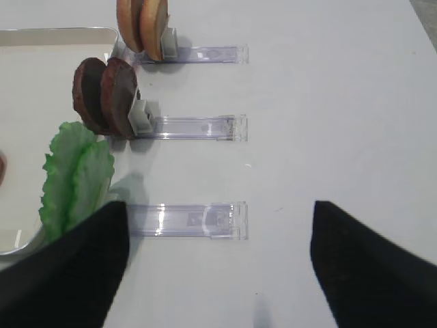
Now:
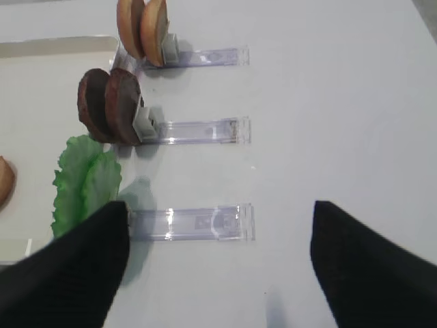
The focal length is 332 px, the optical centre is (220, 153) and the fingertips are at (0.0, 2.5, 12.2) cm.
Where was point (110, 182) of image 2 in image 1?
[103, 172]
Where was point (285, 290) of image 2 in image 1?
[277, 291]
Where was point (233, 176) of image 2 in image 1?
[228, 174]
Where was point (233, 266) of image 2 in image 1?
[225, 264]
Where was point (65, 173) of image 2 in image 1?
[56, 158]
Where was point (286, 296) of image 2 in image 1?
[277, 298]
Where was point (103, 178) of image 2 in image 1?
[95, 167]
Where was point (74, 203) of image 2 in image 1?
[64, 190]
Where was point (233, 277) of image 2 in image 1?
[225, 275]
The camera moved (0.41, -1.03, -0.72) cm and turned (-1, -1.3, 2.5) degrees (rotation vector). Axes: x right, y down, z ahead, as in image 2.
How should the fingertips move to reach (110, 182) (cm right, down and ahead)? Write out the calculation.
In image 1: (103, 172)
Lens distortion: small, but the parallax is too slight for a reliable depth
Depth ≈ 32.9 cm
Right of the camera = (x − centre x) × depth ÷ focal length = (110 − 220) × 32.9 ÷ 332 = -10.9 cm
Down from the camera = (y − centre y) × depth ÷ focal length = (182 − 153) × 32.9 ÷ 332 = 2.9 cm
From the fingertips = (right, down, depth) − fingertips = (-10.9, 2.9, 32.9) − (0.0, 2.5, 12.2) = (-10.9, 0.4, 20.7) cm
Between the fingers? no
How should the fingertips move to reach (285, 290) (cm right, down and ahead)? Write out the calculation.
In image 1: (277, 291)
Lens distortion: small
With the camera's turn undone = (277, 291) rotated by (1, 1.3, -2.5) degrees = (290, 282)
Parallax in y = 282 − 290 = -8 px, too small to triangulate
Depth ≈ 31.1 cm
Right of the camera = (x − centre x) × depth ÷ focal length = (285 − 220) × 31.1 ÷ 332 = 6.1 cm
Down from the camera = (y − centre y) × depth ÷ focal length = (290 − 153) × 31.1 ÷ 332 = 12.8 cm
From the fingertips = (right, down, depth) − fingertips = (6.1, 12.8, 31.1) − (0.0, 2.5, 12.2) = (6.1, 10.3, 18.9) cm
Between the fingers? no
